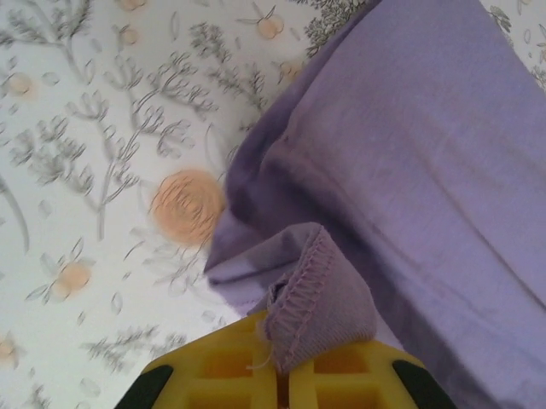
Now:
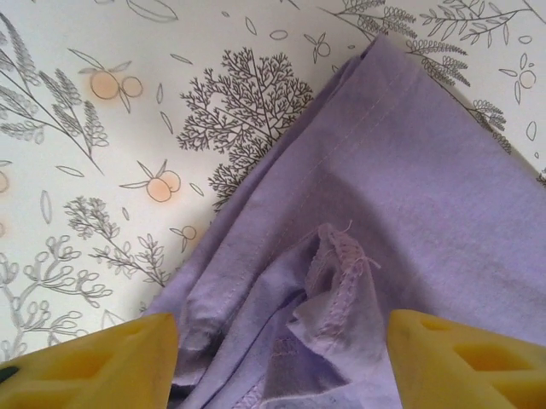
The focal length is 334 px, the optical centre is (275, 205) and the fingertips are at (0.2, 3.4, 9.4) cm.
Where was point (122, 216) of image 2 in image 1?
[235, 45]
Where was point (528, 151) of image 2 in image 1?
[524, 51]
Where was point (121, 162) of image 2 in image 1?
[240, 1]
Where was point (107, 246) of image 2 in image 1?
[220, 68]
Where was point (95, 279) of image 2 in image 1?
[206, 95]
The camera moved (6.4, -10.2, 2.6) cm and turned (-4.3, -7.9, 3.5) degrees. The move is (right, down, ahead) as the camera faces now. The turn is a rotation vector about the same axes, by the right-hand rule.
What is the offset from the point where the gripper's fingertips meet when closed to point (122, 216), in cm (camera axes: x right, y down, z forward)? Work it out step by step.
Same point in image 1: (235, 45)
Lens distortion: small
With the camera's turn undone = (235, 45) rotated by (4.3, 7.9, -3.5) degrees = (270, 16)
Shift in y = 16 - 216 = -200 px
Pixels from centre = 16 - 205 = -189 px
Depth = (focal length * move down - pixels from centre * move ahead) / shift = (334 * (-10.2) - (-189) * 2.6) / (-200) = (-3406.8 - (-491.4)) / (-200) = -2915.4 / (-200) = 14.6 cm
Right of the camera = (x - centre x) * depth / focal length = (122 - 275) * 14.6 / 334 = -6.7 cm
Down from the camera = (y - centre y) * depth / focal length = (216 - 205) * 14.6 / 334 = 0.5 cm
From the fingertips = (right, down, depth) - fingertips = (-6.7, 0.5, 14.6) - (0.2, 3.4, 9.4) = (-6.9, -2.9, 5.2) cm
Would closing now pinch that exact spot? no
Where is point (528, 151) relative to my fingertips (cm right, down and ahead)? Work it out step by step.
Same point in image 1: (524, 51)
Lens distortion: small
With the camera's turn undone = (524, 51) rotated by (4.3, 7.9, -3.5) degrees = (605, -22)
Shift in y = -22 - 151 = -173 px
Pixels from centre = -22 - 205 = -227 px
Depth = (focal length * move down - pixels from centre * move ahead) / shift = (334 * (-10.2) - (-227) * 2.6) / (-173) = (-3406.8 - (-590.2)) / (-173) = -2816.6 / (-173) = 16.3 cm
Right of the camera ≈ 12.5 cm
Down from the camera ≈ -2.7 cm
From the fingertips = (right, down, depth) - fingertips = (12.5, -2.7, 16.3) - (0.2, 3.4, 9.4) = (12.3, -6.1, 6.9) cm
Would closing now pinch that exact spot? no
